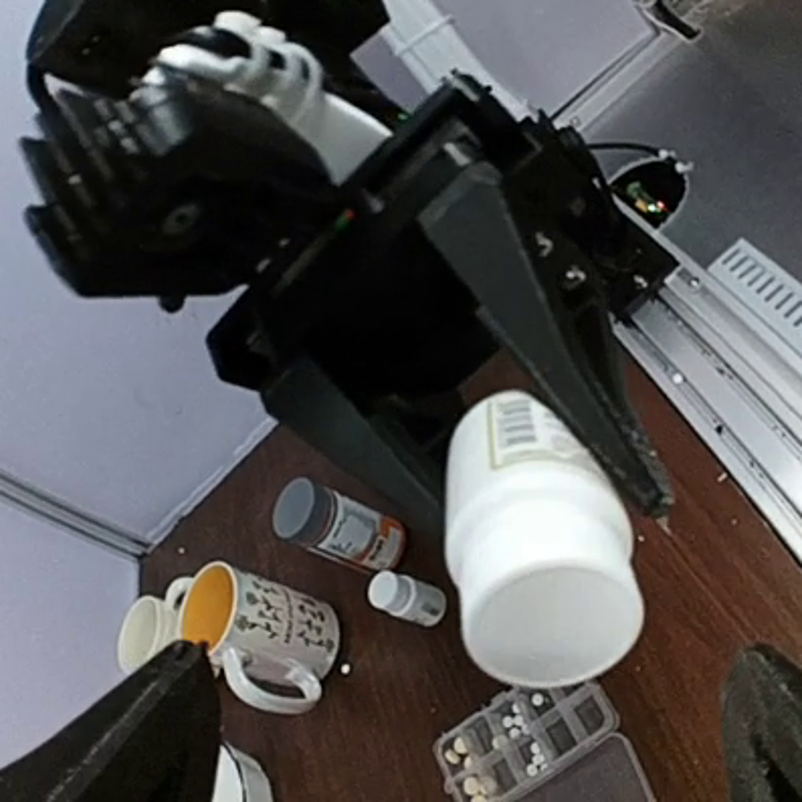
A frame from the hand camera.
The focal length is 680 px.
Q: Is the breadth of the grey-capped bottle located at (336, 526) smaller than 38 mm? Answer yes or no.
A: no
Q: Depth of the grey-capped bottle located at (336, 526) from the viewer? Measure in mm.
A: 509 mm
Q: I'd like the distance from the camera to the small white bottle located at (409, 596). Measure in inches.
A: 18.9 in
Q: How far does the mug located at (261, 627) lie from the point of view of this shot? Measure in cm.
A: 48.8 cm
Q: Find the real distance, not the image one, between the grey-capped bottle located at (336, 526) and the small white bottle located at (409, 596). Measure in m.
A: 0.080 m
